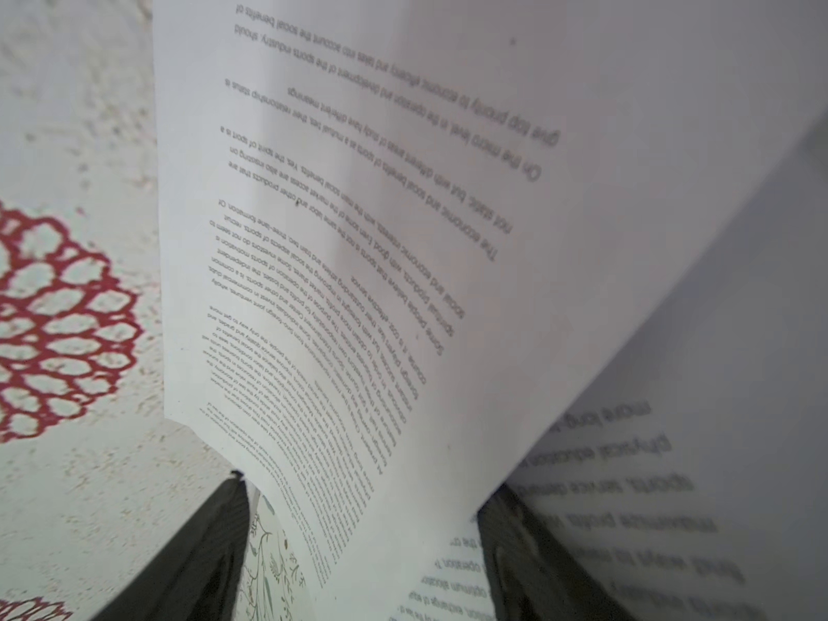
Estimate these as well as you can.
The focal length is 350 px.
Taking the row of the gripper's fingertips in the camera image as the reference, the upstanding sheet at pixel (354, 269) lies above it.
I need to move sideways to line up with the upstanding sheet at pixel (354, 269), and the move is 0.2 cm left.
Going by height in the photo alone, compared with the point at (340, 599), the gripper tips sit higher.
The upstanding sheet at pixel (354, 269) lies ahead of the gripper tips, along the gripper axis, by 6.8 cm.
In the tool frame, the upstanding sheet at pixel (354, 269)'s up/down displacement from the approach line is 3.6 cm up.
